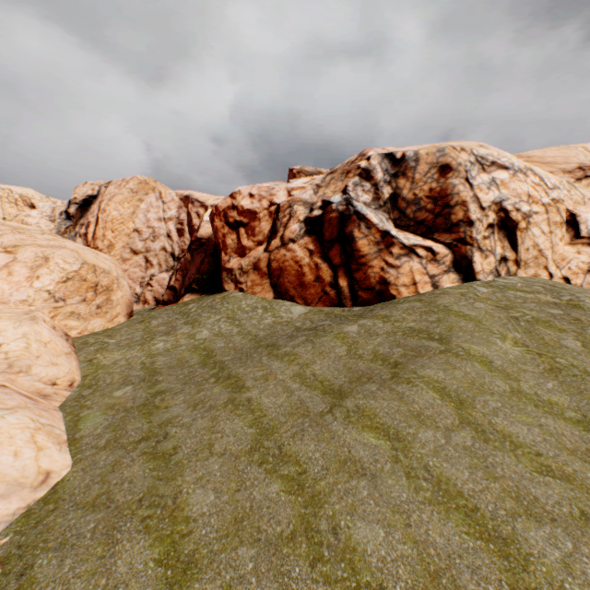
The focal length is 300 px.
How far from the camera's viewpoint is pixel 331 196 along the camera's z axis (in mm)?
25609

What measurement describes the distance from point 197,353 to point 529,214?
26694 mm

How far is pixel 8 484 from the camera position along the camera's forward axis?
8477 millimetres

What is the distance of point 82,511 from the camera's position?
777 cm

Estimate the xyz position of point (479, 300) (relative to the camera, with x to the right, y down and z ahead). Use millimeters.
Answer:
(11523, 374, 18391)

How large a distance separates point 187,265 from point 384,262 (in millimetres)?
27004

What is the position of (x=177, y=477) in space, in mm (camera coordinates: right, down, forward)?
(-3380, 5236, 8484)

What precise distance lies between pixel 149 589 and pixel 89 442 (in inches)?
278

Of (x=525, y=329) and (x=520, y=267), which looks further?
(x=520, y=267)

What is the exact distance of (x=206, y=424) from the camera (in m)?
10.7

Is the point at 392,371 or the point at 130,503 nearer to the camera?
the point at 130,503

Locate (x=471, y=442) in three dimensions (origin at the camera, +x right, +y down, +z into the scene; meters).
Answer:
(5.33, 4.44, 8.91)

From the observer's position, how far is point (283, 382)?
513 inches

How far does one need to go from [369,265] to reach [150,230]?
51191 mm

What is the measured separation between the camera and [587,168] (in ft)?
108

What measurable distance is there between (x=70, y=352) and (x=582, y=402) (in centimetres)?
2522

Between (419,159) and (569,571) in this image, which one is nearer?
(569,571)

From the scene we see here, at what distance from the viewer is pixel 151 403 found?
43.0ft

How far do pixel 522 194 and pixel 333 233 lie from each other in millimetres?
14996

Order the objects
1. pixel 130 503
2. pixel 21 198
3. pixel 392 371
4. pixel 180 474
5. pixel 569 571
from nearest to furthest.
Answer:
pixel 569 571, pixel 130 503, pixel 180 474, pixel 392 371, pixel 21 198

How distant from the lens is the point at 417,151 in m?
24.4

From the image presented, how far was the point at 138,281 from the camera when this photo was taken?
186 feet

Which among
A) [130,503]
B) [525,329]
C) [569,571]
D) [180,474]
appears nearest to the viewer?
[569,571]
